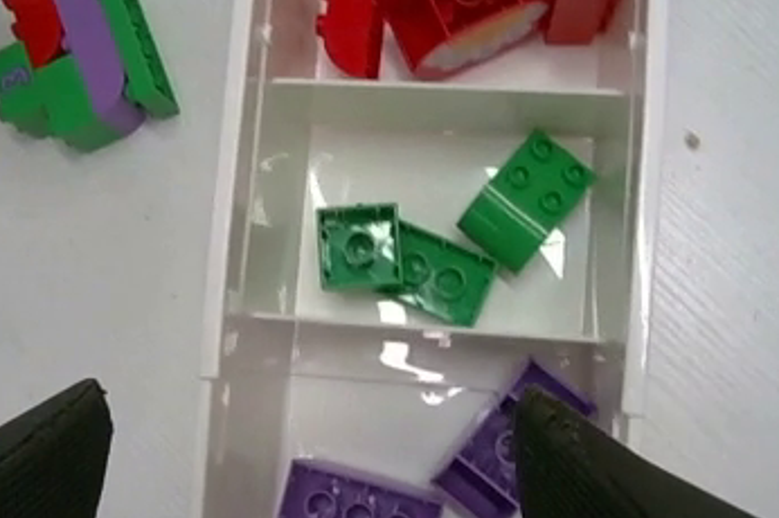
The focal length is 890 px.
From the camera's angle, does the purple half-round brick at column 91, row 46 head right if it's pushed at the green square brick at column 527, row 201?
yes
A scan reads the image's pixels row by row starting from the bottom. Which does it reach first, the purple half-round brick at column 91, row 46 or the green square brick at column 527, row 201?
the green square brick
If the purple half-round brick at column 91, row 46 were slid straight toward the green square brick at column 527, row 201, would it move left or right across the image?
right
